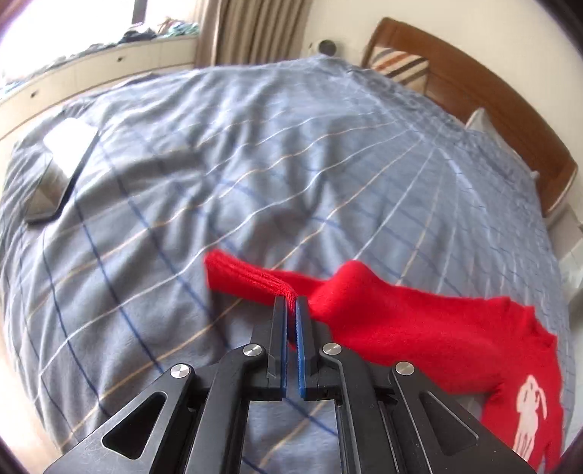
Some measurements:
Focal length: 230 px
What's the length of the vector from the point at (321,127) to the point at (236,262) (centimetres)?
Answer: 28.6 cm
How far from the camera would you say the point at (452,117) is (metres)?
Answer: 1.036 m
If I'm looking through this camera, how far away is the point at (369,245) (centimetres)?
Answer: 22.2 cm
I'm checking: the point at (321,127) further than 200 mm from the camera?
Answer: yes
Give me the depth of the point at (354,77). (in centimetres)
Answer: 76.0 cm
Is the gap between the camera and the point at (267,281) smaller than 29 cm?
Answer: yes
